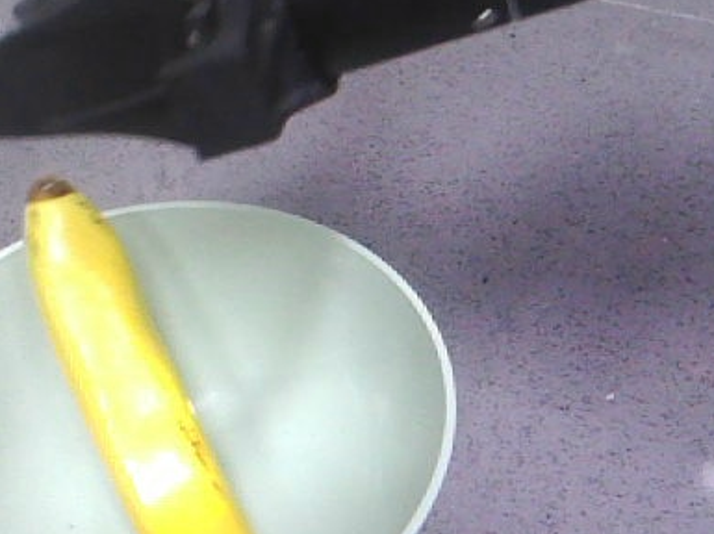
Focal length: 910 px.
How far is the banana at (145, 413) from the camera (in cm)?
30.3
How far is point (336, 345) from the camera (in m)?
0.37
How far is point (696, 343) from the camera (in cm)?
44.5
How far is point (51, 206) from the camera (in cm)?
32.9
